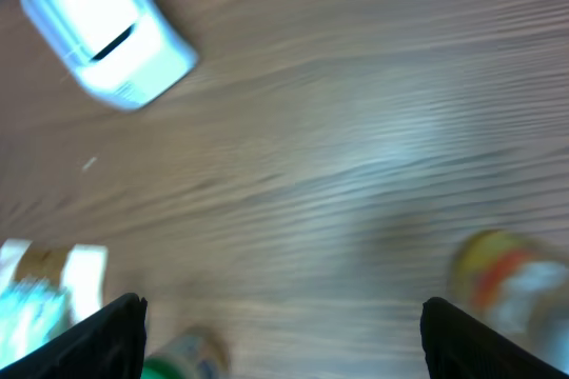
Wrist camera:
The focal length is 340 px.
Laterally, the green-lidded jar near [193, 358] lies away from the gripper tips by 9 centimeters left.
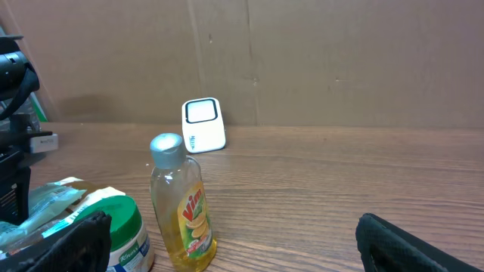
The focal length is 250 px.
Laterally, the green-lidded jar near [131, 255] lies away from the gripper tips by 12 centimeters left.
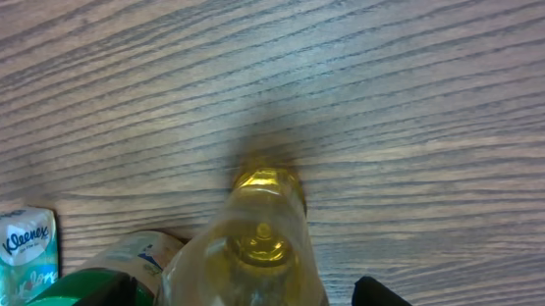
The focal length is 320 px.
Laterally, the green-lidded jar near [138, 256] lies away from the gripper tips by 6 centimeters left.
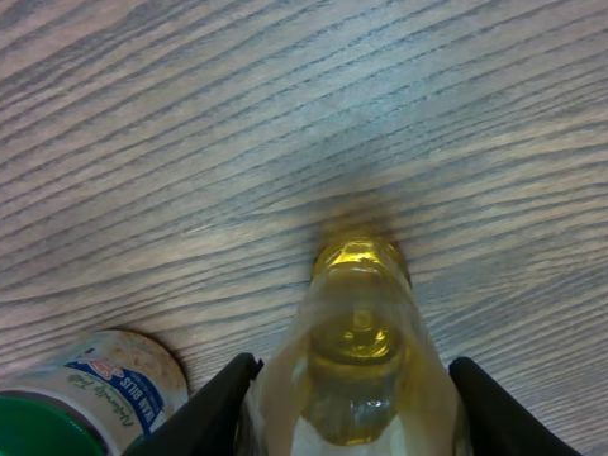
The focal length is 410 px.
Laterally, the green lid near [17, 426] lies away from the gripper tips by 10 centimeters left.
